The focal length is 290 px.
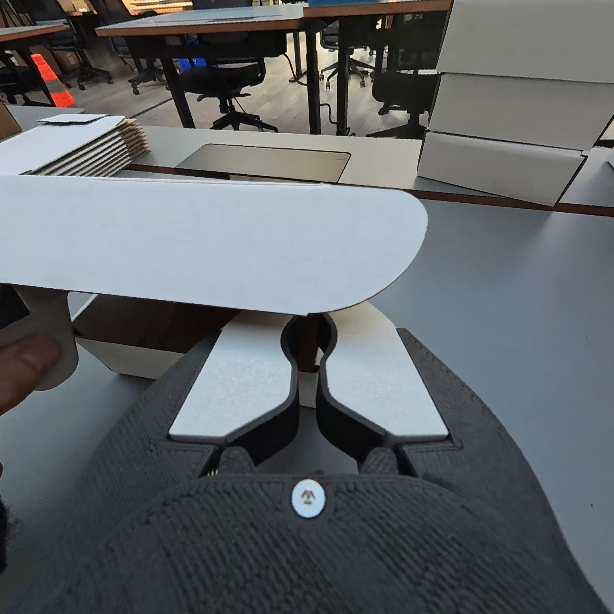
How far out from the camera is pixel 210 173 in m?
0.416

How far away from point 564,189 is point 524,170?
1.67 inches

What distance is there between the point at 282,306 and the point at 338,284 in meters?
0.017

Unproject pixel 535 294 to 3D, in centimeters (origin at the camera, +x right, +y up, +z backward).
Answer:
(18.4, 1.0, -22.9)

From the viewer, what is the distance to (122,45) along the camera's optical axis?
343.6 centimetres

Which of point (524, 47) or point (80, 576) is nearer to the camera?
point (80, 576)

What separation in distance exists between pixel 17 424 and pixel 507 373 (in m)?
0.322

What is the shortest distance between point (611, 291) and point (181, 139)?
0.615 meters

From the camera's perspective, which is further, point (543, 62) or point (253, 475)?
point (543, 62)

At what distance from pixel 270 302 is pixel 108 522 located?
5.6cm

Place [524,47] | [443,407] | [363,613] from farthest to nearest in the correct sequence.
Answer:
[524,47] > [443,407] > [363,613]

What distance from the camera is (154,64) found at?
3981 mm

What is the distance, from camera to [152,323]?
0.204 meters

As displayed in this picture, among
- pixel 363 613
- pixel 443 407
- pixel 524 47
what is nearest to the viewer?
pixel 363 613

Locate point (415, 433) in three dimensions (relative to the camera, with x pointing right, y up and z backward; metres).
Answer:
(0.024, -0.028, -0.065)

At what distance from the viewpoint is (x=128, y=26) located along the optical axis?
1.470m

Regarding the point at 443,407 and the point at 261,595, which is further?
the point at 443,407

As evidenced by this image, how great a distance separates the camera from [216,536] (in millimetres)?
46

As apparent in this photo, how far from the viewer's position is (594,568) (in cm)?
12.9

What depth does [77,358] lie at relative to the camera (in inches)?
5.75

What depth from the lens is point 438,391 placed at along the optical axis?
7.4 centimetres

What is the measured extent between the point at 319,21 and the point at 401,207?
1.814m

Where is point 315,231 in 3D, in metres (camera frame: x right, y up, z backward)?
(0.003, 0.024, -0.090)
